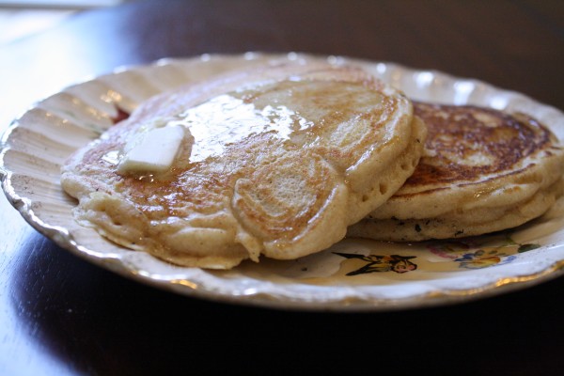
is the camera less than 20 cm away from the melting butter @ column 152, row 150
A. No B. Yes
A
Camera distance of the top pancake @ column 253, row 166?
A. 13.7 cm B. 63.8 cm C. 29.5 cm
C
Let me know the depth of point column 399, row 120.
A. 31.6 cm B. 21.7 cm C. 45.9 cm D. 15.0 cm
A
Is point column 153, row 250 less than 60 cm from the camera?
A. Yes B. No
A
